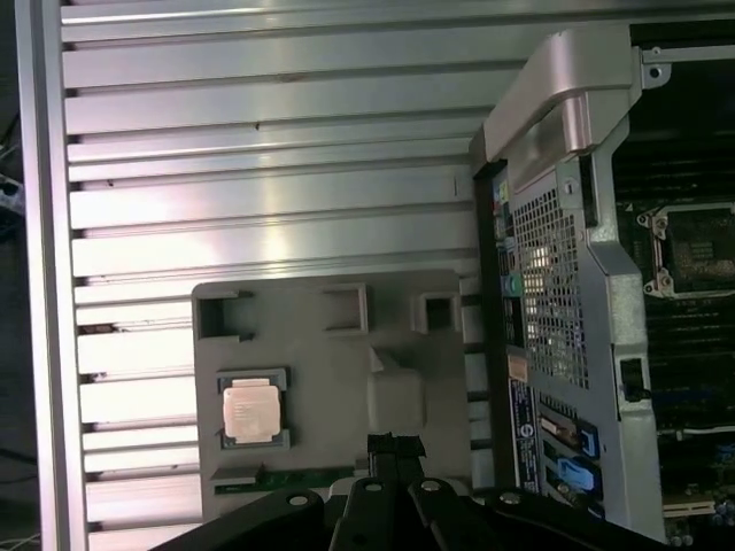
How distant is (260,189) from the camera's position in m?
0.377

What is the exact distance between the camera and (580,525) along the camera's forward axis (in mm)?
97

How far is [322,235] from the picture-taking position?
1.235 ft

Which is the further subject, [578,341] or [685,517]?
[685,517]

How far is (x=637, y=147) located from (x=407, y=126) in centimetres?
18.8

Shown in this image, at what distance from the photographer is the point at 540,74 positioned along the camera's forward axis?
228 mm

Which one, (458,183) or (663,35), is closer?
(663,35)

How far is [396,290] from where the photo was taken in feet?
1.215

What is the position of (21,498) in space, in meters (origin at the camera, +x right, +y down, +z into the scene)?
(-0.896, 0.564, 1.163)

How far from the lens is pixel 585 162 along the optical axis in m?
0.226

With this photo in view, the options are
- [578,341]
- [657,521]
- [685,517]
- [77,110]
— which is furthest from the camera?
[77,110]

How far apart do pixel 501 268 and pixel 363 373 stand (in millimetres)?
138

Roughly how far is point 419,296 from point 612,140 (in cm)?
16.1

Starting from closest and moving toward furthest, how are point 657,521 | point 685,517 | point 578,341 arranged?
point 657,521
point 578,341
point 685,517

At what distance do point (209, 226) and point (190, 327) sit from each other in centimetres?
8.5

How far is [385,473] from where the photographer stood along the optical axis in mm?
126

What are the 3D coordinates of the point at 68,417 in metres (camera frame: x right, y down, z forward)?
(-0.243, 0.111, 0.365)

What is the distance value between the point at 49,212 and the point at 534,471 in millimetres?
446

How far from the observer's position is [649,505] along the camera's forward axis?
204 mm

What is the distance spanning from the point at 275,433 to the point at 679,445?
31.4 cm

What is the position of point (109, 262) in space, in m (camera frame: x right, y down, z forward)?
(-0.212, -0.016, 0.372)

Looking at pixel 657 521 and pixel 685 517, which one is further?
pixel 685 517

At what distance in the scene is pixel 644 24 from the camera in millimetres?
213
